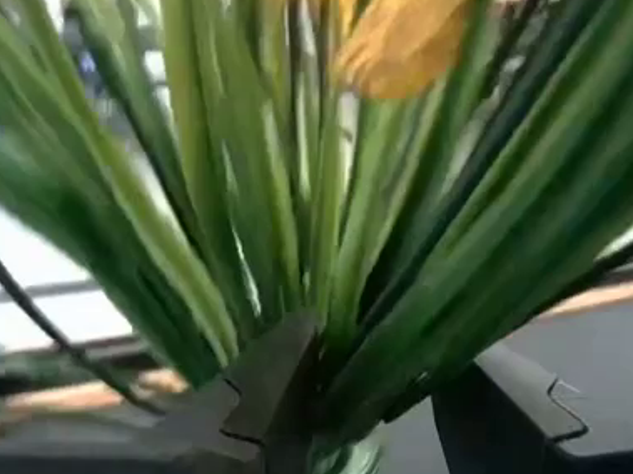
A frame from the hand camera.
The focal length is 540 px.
- How far from the camera would you say the point at (530, 224) is? In millimeters, please.
- 80 millimeters
- How far does the camera sit from the point at (431, 464)? In millimeters, please.
- 302 millimeters
- Which is farther out, the point at (191, 311) or the point at (538, 289)?
- The point at (191, 311)
